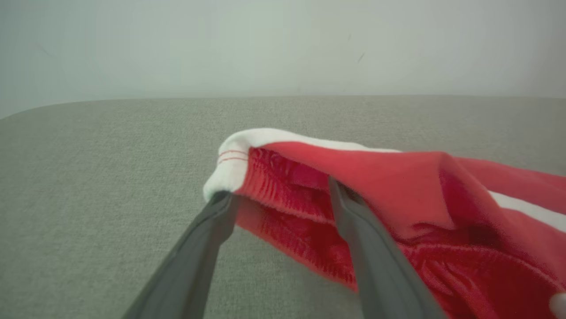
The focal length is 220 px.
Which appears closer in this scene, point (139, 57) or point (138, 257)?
point (138, 257)

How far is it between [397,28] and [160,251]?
499 mm

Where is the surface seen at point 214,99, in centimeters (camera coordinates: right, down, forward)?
(-9.4, -9.4, 28.9)

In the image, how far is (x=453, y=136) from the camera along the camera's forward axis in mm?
259

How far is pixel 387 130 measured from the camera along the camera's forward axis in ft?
0.848

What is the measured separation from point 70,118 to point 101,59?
213mm

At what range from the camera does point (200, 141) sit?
0.225 metres

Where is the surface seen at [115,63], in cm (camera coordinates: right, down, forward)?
(-31.9, -19.9, 39.1)

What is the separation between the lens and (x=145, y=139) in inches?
8.89

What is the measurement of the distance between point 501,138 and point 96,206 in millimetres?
451

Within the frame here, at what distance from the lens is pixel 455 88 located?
0.489m

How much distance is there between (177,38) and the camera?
374 millimetres

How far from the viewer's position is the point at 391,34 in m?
0.399

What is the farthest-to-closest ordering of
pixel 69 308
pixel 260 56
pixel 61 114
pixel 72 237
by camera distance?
pixel 260 56 > pixel 61 114 > pixel 72 237 > pixel 69 308

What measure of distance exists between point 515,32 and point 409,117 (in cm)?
38.9

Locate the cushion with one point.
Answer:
(88, 186)

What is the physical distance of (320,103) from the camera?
0.991ft

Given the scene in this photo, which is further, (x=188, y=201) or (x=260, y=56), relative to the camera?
(x=260, y=56)
